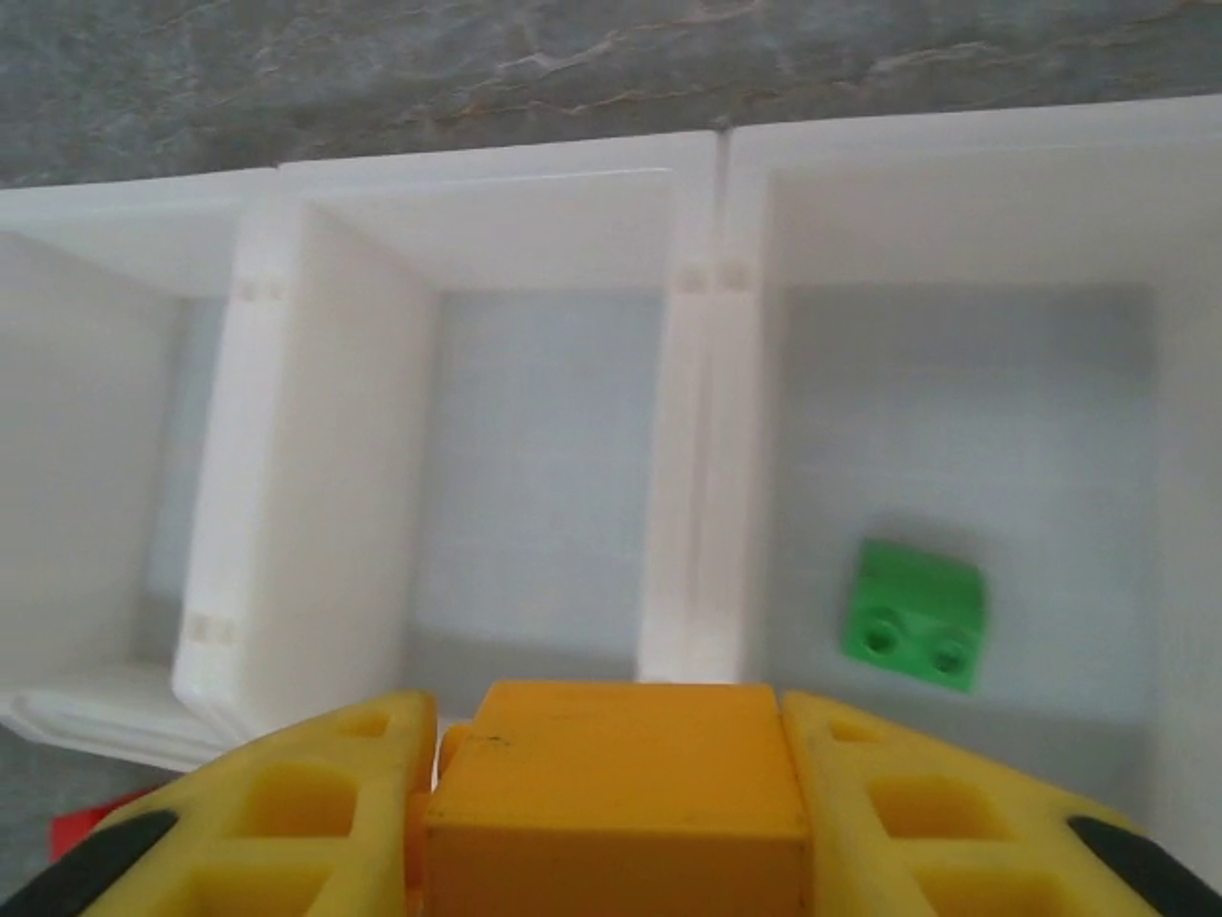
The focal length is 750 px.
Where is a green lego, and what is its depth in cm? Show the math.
Position in the image: (919, 616)
Edge pixels: (853, 596), (983, 632)
Size in the image = √((983 - 853)² + (632 - 596)²) = 135 px
Actual size ≈ 3.1 cm
Distance = focal length · actual size / size in the image = 750 · 3.1 / 135 = 17.2 cm
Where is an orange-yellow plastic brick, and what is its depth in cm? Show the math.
Position in the image: (592, 801)
Edge pixels: (432, 799), (800, 799)
Size in the image = 800 - 432 = 368 px
Actual size ≈ 3.3 cm
Distance = focal length · actual size / size in the image = 750 · 3.3 / 368 = 6.7 cm
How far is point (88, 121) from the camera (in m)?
0.338
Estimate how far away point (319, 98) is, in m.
0.302
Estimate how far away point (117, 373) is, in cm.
27.7
